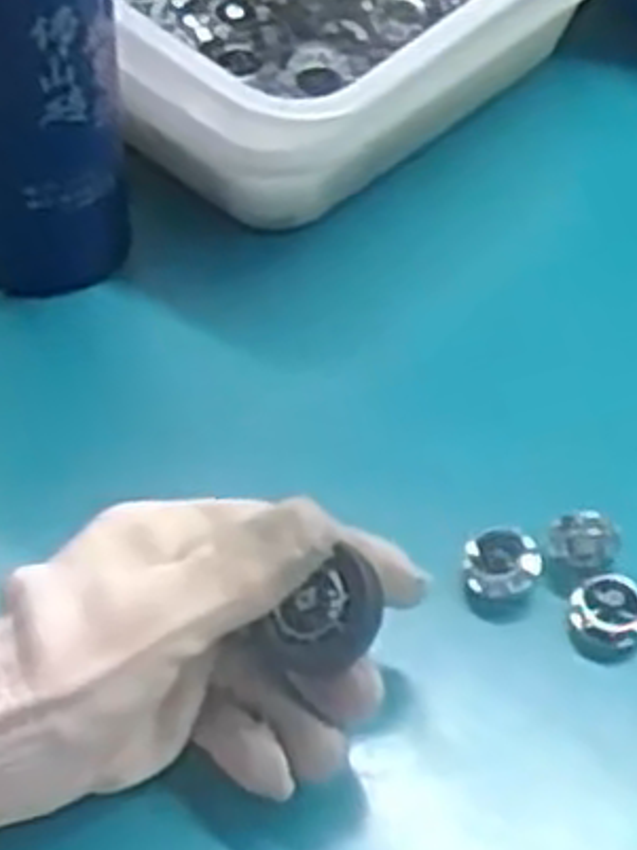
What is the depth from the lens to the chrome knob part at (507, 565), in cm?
51.3
